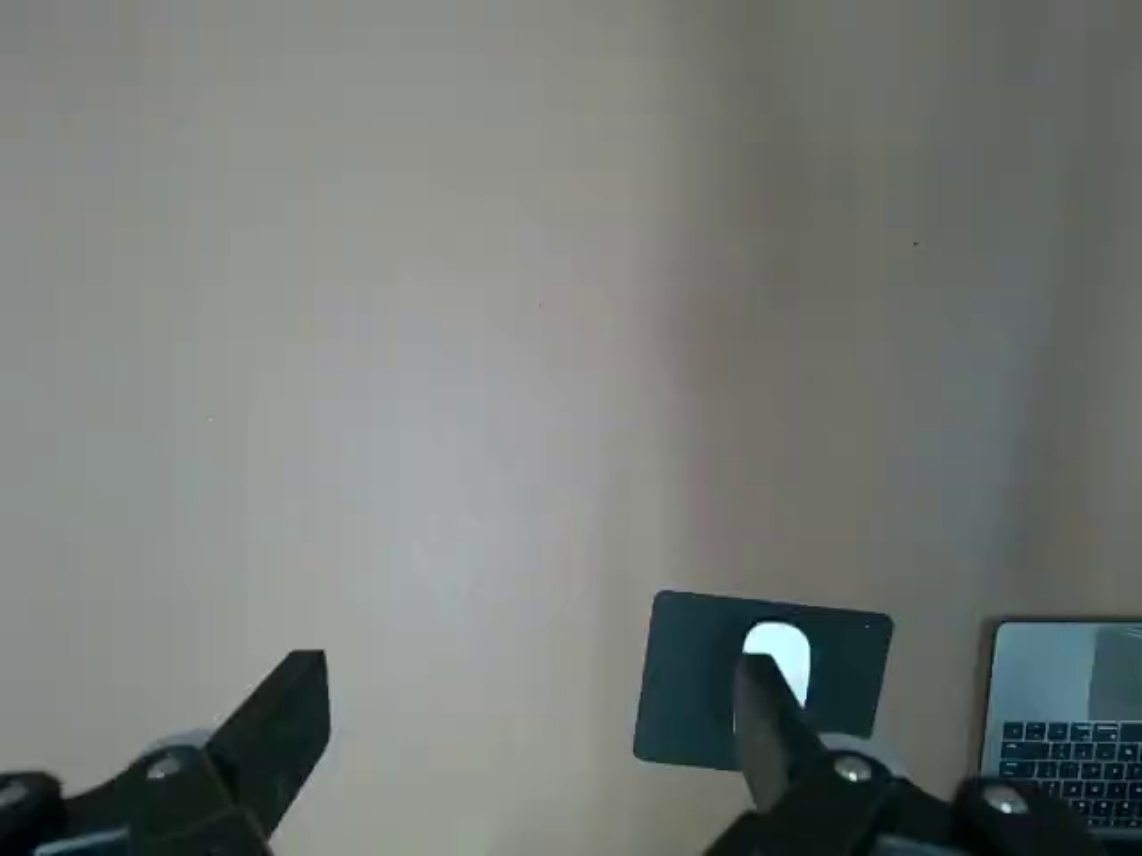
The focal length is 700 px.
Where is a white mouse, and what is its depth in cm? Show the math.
Position in the image: (778, 641)
Edges: (755, 624), (810, 676)
Span in the image = √((810 − 755)² + (676 − 624)²) = 76 px
True span ≈ 6.5 cm
Distance = focal length × true span ÷ span in the image = 700 × 6.5 ÷ 76 = 59.9 cm
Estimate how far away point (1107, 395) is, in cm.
55.8
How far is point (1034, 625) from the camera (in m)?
0.59
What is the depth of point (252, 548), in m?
0.60
